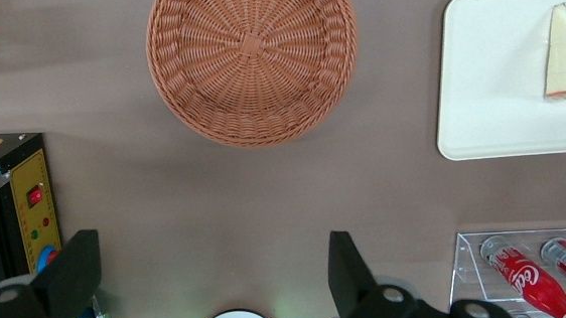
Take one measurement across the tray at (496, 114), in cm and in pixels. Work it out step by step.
Actual span ≈ 16.2 cm
Opposite edges: (441, 72), (544, 72)
Apparent span = 544 - 441 = 103 px
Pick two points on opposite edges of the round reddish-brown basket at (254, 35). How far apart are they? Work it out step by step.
Actual span ≈ 28.7 cm
Opposite edges: (147, 40), (356, 40)
Apparent span = 356 - 147 = 209 px
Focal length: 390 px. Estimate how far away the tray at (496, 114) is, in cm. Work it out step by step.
Distance = focal length · actual span / apparent span = 390 · 16.2 / 103 = 61.3 cm
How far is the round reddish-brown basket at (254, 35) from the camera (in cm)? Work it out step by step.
Distance = focal length · actual span / apparent span = 390 · 28.7 / 209 = 53.6 cm
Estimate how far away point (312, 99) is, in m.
0.58
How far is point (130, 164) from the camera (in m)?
0.65
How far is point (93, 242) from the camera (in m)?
0.14
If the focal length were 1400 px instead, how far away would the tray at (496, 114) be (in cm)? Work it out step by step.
Distance = focal length · actual span / apparent span = 1400 · 16.2 / 103 = 220.2 cm
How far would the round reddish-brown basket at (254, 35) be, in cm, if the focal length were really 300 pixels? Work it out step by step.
Distance = focal length · actual span / apparent span = 300 · 28.7 / 209 = 41.2 cm
